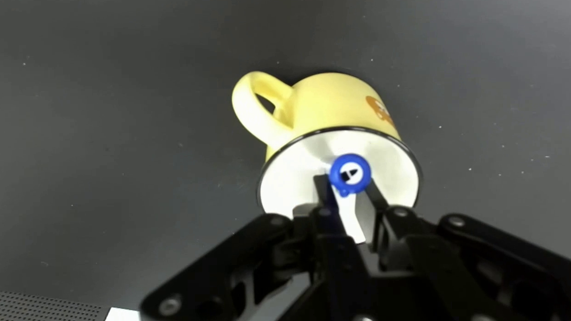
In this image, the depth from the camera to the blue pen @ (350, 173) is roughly 6.7 inches.
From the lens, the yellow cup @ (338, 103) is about 7.8 inches away.
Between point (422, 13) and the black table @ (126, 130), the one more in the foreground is point (422, 13).
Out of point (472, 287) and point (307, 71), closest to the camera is point (472, 287).
